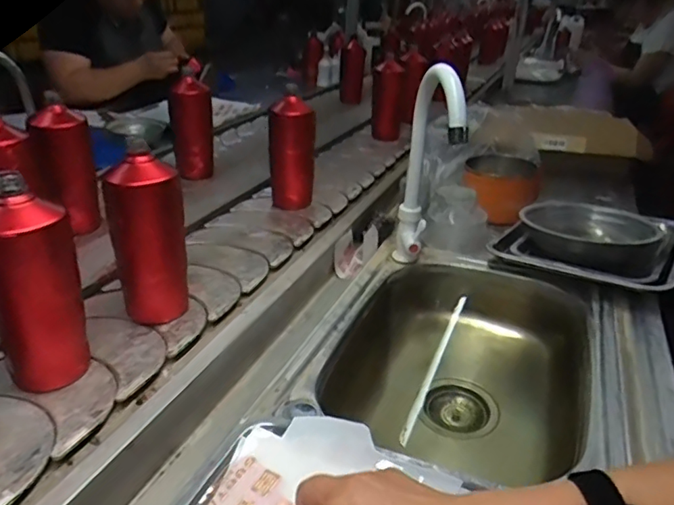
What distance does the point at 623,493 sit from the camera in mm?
325

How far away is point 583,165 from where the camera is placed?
3.942 feet

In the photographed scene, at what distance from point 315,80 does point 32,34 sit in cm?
105.7

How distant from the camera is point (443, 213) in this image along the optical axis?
92.9 cm

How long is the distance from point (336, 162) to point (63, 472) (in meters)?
0.902

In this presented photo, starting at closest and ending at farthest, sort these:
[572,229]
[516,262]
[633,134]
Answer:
[516,262], [572,229], [633,134]

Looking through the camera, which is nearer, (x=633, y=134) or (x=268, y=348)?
(x=268, y=348)

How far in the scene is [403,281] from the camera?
893mm

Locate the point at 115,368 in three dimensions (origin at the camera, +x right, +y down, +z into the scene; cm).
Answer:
(-23.7, 12.5, 58.1)

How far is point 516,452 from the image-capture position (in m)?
0.645

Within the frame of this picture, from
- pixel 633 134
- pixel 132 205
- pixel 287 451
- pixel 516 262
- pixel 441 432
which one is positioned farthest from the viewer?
pixel 633 134

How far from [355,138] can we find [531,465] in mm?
1026

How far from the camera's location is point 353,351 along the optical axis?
0.878 metres

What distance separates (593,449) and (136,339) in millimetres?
503

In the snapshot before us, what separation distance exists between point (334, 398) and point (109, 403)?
437 millimetres

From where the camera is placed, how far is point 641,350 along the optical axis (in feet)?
2.169

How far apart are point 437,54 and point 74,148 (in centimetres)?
143.8

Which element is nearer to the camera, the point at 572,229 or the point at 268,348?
the point at 268,348

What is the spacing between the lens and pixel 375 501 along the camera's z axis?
347 millimetres

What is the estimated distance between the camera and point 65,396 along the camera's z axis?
0.540m

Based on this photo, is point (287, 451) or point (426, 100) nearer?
point (287, 451)

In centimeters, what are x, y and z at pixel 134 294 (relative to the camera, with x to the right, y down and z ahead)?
(-23.9, 5.0, 64.3)

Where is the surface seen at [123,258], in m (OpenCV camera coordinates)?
(-0.246, 0.007, 0.625)
